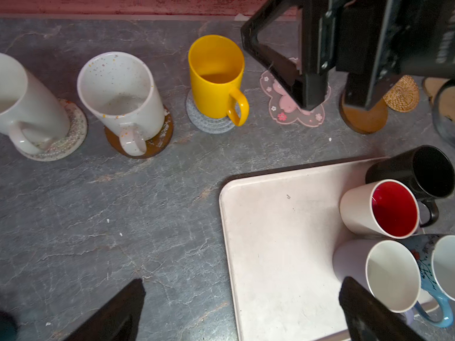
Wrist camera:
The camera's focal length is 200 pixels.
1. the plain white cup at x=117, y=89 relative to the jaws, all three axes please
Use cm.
19.6 cm to the left, 6.0 cm up, 27.5 cm forward
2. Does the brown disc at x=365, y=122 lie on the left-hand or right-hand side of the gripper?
right
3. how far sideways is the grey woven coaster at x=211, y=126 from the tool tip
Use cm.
5.6 cm to the left
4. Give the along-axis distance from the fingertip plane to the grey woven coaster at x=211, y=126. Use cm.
30.8 cm
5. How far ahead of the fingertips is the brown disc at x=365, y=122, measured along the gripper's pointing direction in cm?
36.1 cm
